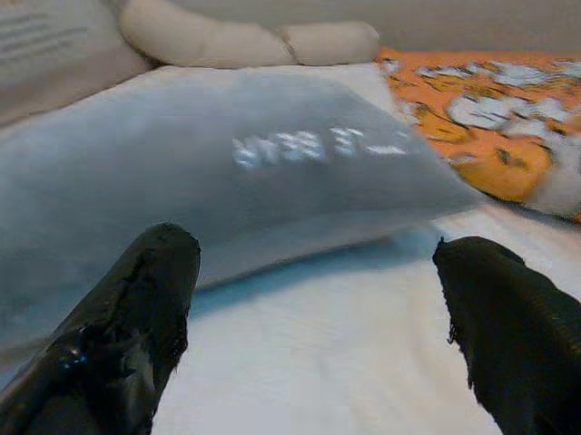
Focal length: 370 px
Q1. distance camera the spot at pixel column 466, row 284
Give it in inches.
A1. I'd say 3.4 inches.

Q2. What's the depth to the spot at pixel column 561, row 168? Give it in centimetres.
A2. Looks like 34.6 centimetres.

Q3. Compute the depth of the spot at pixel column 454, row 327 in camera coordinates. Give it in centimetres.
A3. About 9.4 centimetres.

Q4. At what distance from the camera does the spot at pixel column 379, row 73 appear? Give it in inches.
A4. About 34.0 inches.

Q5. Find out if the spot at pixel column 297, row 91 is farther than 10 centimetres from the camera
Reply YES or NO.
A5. YES.

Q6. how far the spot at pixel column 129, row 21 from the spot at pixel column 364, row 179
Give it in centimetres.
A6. Close to 104.3 centimetres.

